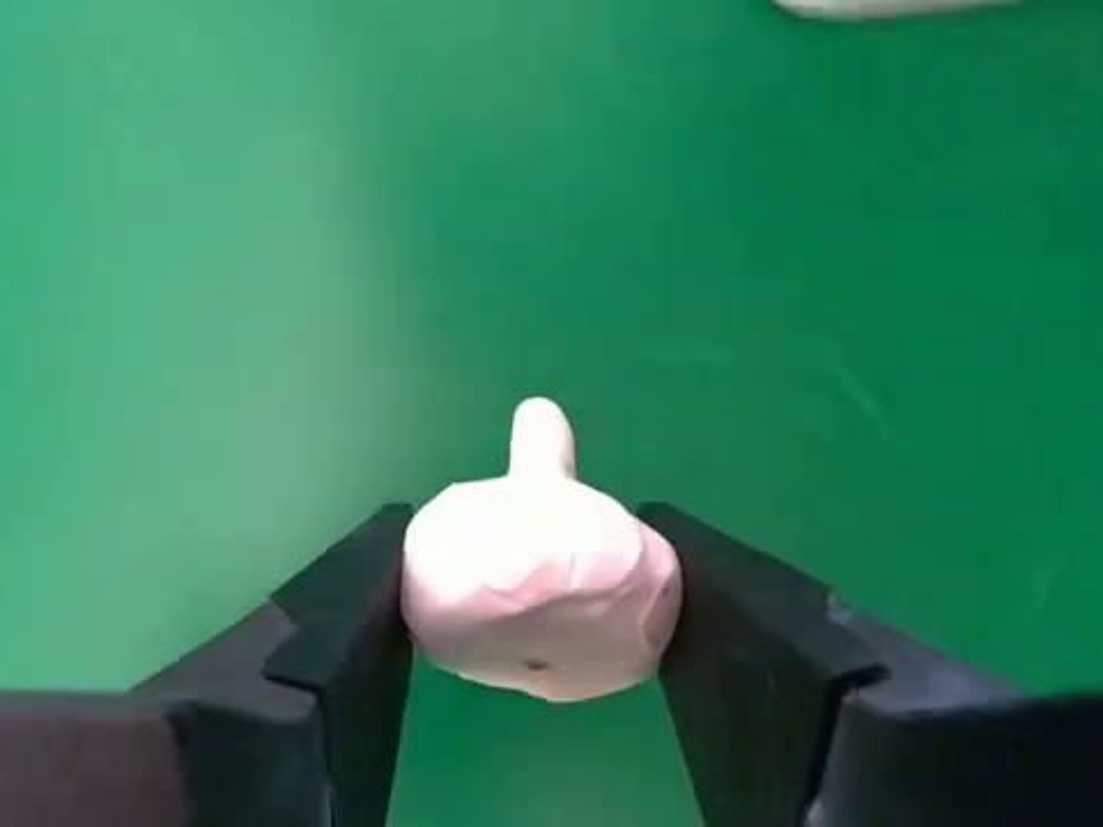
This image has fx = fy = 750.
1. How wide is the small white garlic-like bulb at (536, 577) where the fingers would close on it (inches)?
Around 1.3 in across.
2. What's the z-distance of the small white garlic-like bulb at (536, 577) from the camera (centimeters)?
Looks like 8.2 cm.
